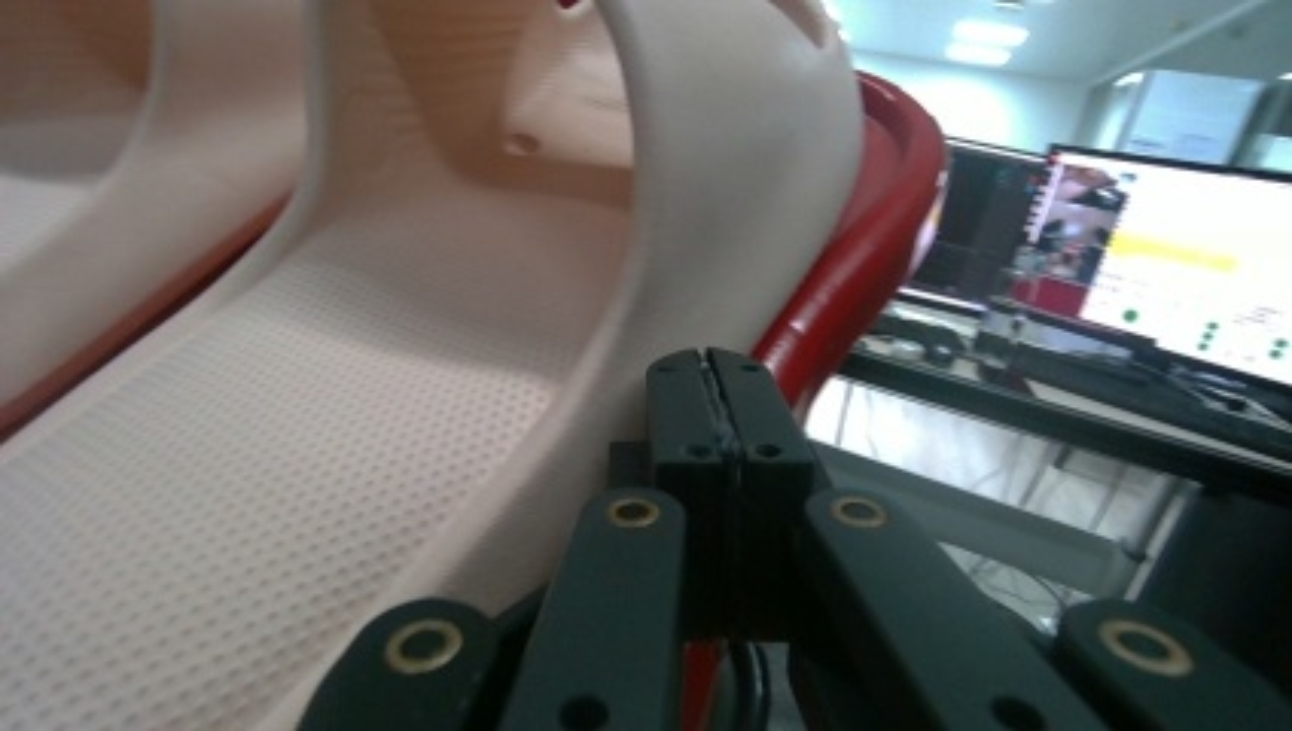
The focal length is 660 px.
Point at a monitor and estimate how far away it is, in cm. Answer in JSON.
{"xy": [1156, 251], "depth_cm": 127.7}
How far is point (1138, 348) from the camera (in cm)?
132.2
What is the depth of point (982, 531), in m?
1.55
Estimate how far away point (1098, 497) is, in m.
1.70
